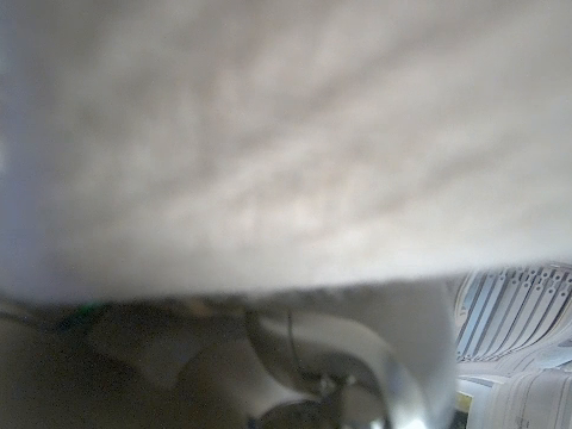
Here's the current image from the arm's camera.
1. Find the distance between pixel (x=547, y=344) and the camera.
Approx. 39.7 centimetres.
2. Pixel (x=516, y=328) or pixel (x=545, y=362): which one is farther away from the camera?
Pixel (x=545, y=362).
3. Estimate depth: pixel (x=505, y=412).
Approx. 49.8 centimetres.
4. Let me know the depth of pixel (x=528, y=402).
Approx. 49.4 centimetres.
